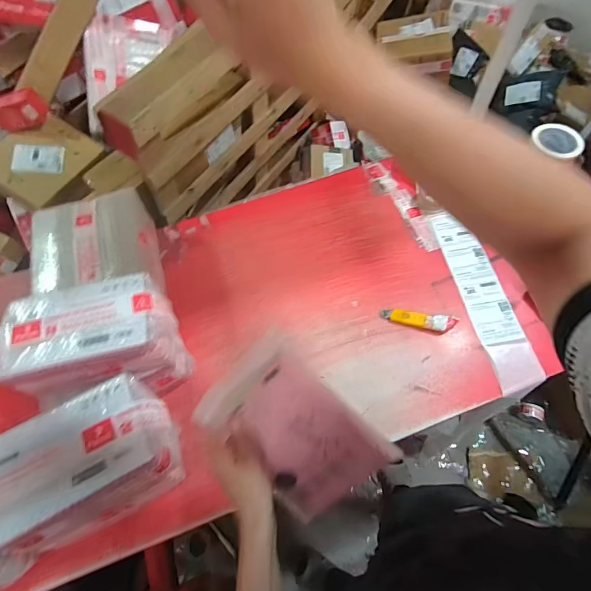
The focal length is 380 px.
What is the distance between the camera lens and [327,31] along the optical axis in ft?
0.838

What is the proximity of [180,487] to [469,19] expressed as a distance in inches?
108.96

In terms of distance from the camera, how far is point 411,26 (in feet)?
6.544

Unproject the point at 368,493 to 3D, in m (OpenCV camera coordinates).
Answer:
(0.296, 0.801, 1.531)

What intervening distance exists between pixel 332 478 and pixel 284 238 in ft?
2.148

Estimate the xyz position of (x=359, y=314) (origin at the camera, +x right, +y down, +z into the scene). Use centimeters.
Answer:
(15.1, 4.6, 90.0)

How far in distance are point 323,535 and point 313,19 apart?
158.5cm

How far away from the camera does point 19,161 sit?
50.47 inches

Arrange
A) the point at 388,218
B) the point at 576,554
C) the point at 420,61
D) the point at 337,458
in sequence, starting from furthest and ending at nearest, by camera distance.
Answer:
the point at 420,61 → the point at 388,218 → the point at 337,458 → the point at 576,554

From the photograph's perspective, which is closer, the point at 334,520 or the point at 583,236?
the point at 583,236

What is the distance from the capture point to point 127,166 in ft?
4.011

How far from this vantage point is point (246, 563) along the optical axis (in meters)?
0.450

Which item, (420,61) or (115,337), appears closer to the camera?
(115,337)

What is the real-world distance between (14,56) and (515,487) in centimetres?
267.1

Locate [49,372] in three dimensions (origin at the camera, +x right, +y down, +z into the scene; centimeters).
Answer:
(-39.6, 12.3, 61.0)

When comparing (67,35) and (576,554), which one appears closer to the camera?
(576,554)

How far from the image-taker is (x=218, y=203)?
179.4 cm

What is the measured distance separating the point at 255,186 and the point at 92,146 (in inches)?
32.32

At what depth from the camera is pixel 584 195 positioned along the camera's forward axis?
0.281 metres

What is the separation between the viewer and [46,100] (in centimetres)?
142.0

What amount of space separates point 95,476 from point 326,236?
0.733 meters

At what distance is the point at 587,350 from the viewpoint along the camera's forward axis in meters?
0.250

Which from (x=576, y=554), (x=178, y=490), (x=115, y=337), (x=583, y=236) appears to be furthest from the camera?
(x=178, y=490)
